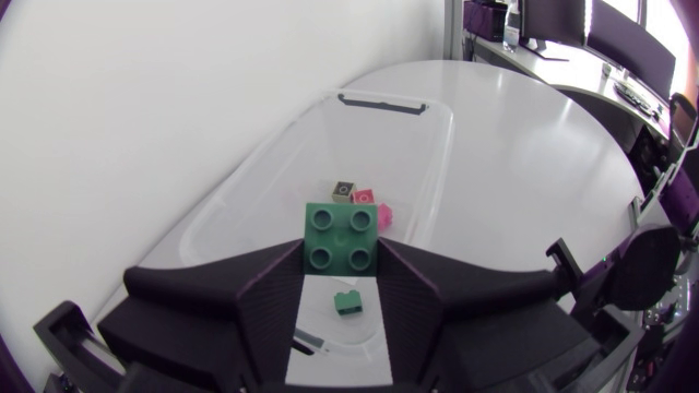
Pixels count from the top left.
1. Is the green four-stud brick at (341, 236)'s width under 0.7 in? Yes or no?
no
2. How far back from the lens is the green four-stud brick at (341, 236) in inches?
3.8 in
